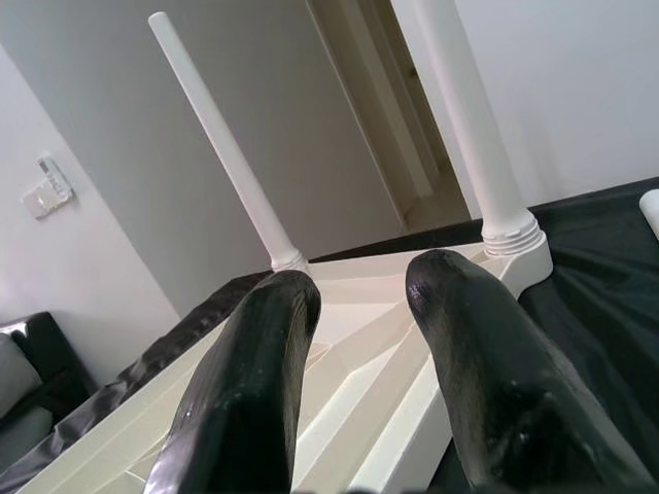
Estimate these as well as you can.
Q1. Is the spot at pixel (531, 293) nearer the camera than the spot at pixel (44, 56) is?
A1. Yes.

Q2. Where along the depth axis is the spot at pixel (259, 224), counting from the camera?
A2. ~579 mm.

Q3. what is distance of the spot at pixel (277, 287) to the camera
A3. ~84 mm.

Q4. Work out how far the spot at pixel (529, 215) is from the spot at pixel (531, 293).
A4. ~68 mm.

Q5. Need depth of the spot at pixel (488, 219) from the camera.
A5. ~367 mm.

